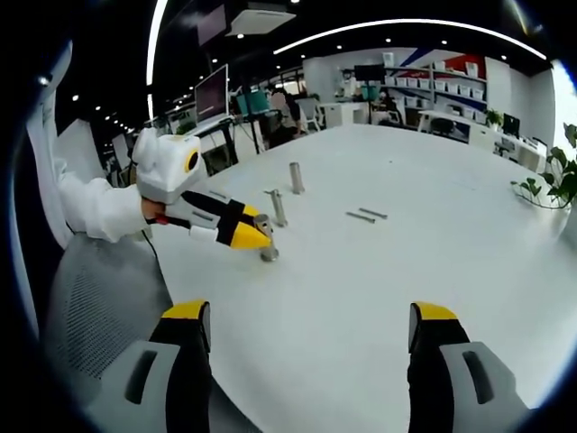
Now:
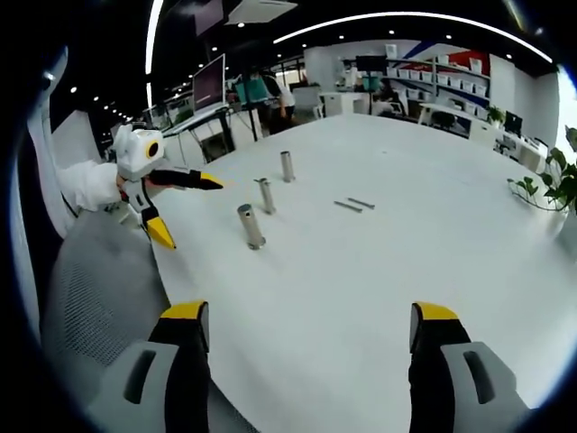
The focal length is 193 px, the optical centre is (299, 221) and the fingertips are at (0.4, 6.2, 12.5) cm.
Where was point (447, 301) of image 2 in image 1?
[448, 304]
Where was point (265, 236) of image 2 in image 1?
[278, 249]
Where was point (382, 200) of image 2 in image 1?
[391, 209]
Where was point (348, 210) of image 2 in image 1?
[360, 220]
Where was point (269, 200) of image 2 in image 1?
[280, 212]
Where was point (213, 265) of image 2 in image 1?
[225, 278]
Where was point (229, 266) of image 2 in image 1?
[242, 279]
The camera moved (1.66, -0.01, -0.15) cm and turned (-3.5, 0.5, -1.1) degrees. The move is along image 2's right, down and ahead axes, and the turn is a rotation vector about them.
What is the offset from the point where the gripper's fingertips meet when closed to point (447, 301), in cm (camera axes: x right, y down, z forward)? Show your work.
Match in image 1: (448, 304)
Lens distortion: too large to triangulate
Estimated depth ≈ 15.6 cm
Right of the camera ≈ 16.9 cm
Down from the camera ≈ 9.1 cm
From the fingertips = (right, down, depth) - fingertips = (16.9, 9.1, 15.6) - (0.4, 6.2, 12.5) = (16.5, 2.9, 3.1) cm
Between the fingers? no
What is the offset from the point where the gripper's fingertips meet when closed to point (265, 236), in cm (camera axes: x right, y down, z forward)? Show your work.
Match in image 1: (278, 249)
Lens distortion: small
With the camera's turn undone = (278, 249) rotated by (3.5, -0.5, 1.1) degrees = (276, 237)
Shift in x = 276 - 265 = 11 px
Pixels from centre = 276 - 299 = -23 px
Depth = (focal length * move right - pixels from centre * move ahead) / shift = (193 * 1.66 - (-23) * (-0.15)) / 11 = (320.38 - 3.45) / 11 = 316.93 / 11 = 28.8 cm
Right of the camera = (x - centre x) * depth / focal length = (265 - 299) * 28.8 / 193 = -5.1 cm
Down from the camera = (y - centre y) * depth / focal length = (236 - 221) * 28.8 / 193 = 2.2 cm
From the fingertips = (right, down, depth) - fingertips = (-5.1, 2.2, 28.8) - (0.4, 6.2, 12.5) = (-5.5, -4.0, 16.3) cm
Between the fingers? no
